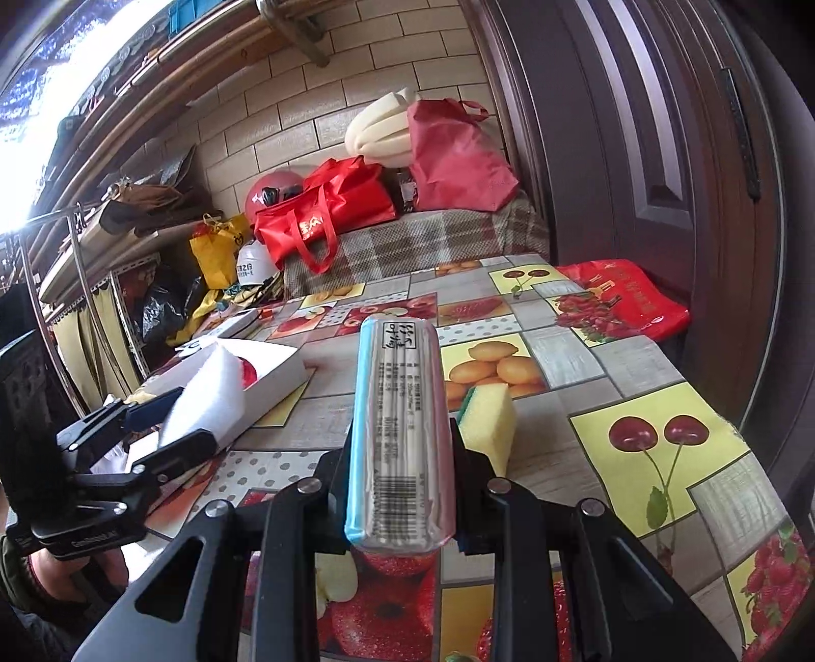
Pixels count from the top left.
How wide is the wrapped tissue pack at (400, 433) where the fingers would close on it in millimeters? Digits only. 27
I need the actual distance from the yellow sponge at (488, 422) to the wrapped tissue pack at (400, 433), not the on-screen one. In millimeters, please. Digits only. 117
